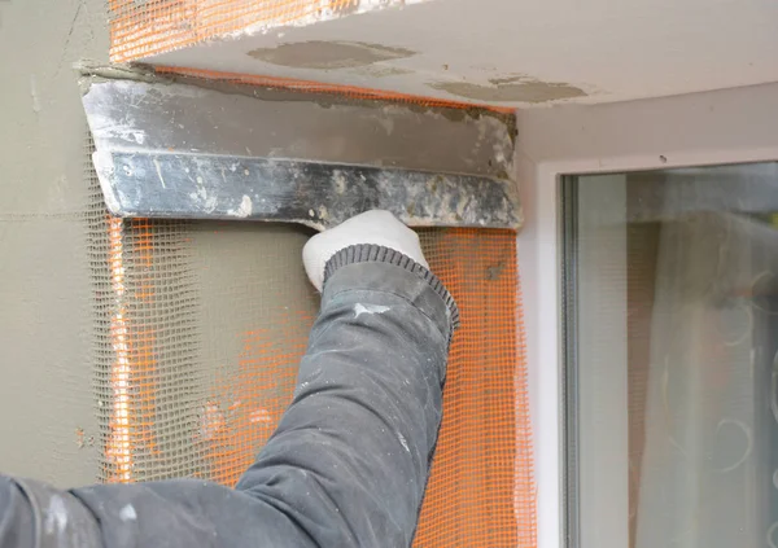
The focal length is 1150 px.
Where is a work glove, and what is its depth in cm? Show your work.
Pixel: (359, 235)
Opposite edges: (302, 254), (412, 231)
Span in pixels = sqrt((412 - 302)^2 + (254 - 231)^2) = 112 px
True span: about 9.3 cm
Depth = focal length * true span / span in pixels = 1150 * 9.3 / 112 = 95.5 cm
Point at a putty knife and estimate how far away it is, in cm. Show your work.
Pixel: (291, 157)
Opposite edges: (92, 134), (512, 184)
Span in pixels = sqrt((512 - 92)^2 + (184 - 134)^2) = 423 px
True span: about 34.6 cm
Depth = focal length * true span / span in pixels = 1150 * 34.6 / 423 = 94.1 cm
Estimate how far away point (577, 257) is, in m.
1.13
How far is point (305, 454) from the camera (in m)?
0.77
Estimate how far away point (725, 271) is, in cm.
105.1
